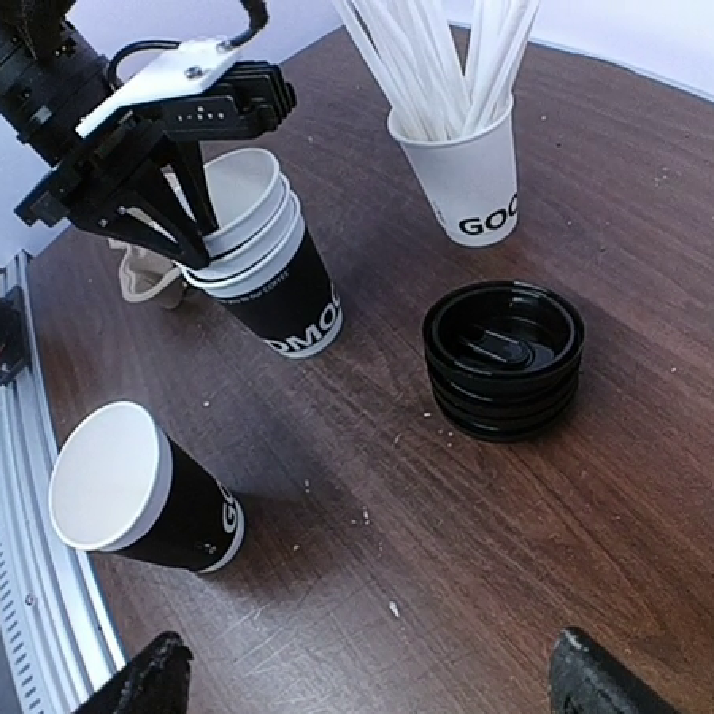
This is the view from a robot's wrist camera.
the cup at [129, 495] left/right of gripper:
left
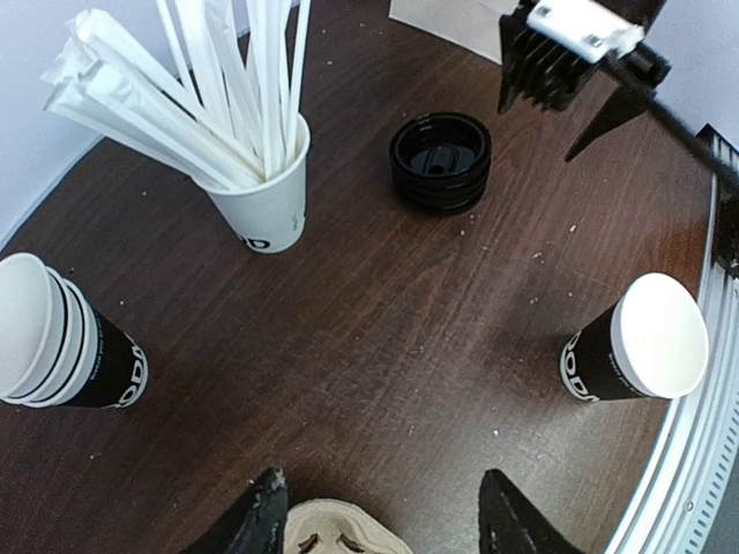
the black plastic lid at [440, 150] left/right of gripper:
right
